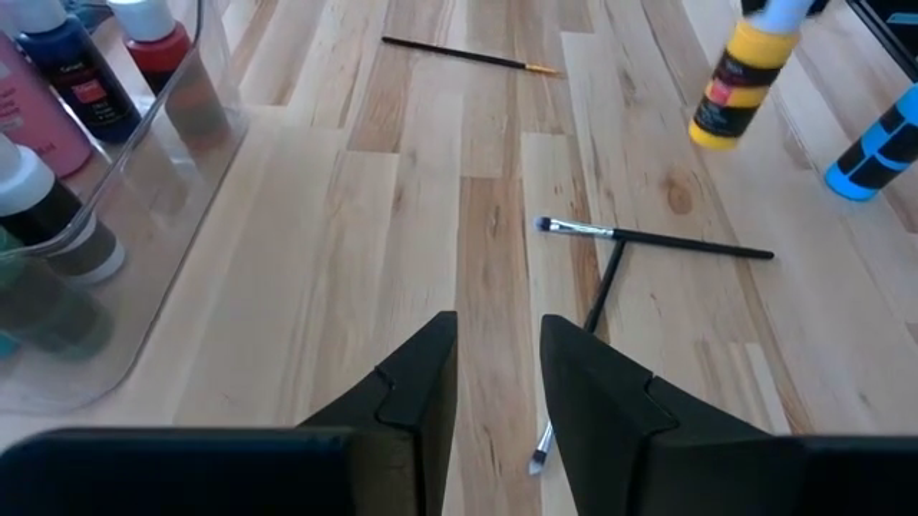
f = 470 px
<question>How far does the blue bottle at (x=55, y=42) sit to either side of the jaws? (Unit: m) Use a full sentence.</question>
<answer>The horizontal offset in the image from the tool tip to the blue bottle at (x=55, y=42) is 0.242 metres to the left.</answer>
<question>gripper to the red bottle at (x=158, y=42) move?? left right up down fwd back
(Unit: m) Use a full sentence.</question>
<answer>To touch the red bottle at (x=158, y=42), the robot must shift its gripper 0.183 metres to the left, 0.084 metres up and 0.190 metres forward.</answer>
<question>Tell me whether the jaws would still fall short of the blue bottle at (x=55, y=42) once pushed 0.25 metres along their axis.</question>
<answer>No.</answer>
